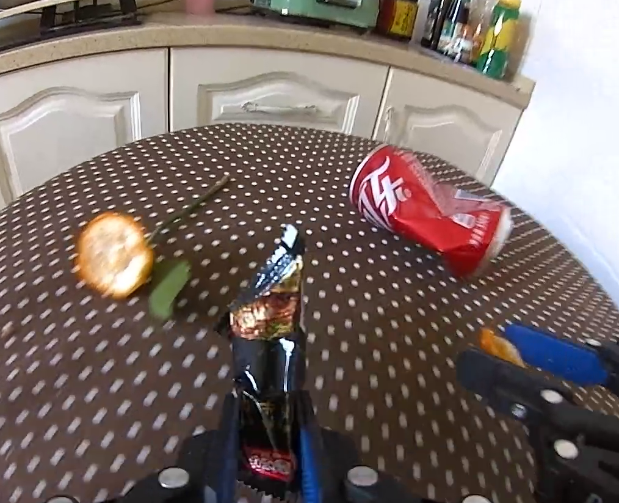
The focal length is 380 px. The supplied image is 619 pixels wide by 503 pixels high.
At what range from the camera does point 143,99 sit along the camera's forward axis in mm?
567

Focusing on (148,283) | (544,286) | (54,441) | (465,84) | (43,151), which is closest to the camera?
(54,441)

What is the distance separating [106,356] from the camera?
0.493 feet

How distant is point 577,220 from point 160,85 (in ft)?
2.93

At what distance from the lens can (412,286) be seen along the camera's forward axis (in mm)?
230

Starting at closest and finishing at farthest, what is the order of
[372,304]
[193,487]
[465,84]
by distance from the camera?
[193,487] → [372,304] → [465,84]

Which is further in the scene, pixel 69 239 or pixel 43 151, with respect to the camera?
pixel 43 151

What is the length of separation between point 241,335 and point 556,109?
3.095ft

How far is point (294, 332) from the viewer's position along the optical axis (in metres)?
0.12

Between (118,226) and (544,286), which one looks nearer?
(118,226)

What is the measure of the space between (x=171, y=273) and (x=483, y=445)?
181mm

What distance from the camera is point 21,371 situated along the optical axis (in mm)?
131

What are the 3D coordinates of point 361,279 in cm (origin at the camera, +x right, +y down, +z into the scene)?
(3.1, 1.6, 22.5)

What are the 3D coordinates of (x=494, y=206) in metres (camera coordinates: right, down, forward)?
(0.121, -0.033, 0.225)

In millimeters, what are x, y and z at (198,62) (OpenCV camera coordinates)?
(-173, -326, 559)

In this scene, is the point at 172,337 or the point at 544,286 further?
the point at 544,286

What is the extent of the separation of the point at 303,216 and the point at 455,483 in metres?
0.19

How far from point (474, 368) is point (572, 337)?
16.8 cm

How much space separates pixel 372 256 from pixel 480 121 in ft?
2.44

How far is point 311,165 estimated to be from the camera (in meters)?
0.33

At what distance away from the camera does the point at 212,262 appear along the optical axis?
0.693 ft

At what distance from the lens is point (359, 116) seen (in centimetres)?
72.2

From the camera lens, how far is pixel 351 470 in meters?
0.07
